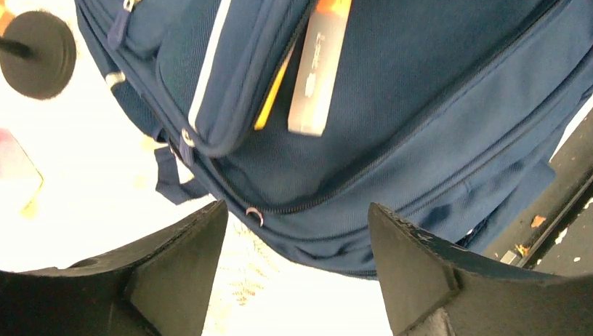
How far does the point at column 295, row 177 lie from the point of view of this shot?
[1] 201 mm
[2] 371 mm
1
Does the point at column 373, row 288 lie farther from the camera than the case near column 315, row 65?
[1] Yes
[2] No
1
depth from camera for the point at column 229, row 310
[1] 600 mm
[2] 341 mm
2
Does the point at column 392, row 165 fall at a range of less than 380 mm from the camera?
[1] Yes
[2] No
1
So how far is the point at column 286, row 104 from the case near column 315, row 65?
29 mm.
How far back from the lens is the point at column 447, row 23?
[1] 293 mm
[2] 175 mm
2
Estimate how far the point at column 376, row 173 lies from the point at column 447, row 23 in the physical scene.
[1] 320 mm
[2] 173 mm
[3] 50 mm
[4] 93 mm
4
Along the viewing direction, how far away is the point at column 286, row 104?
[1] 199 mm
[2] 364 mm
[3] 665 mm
1
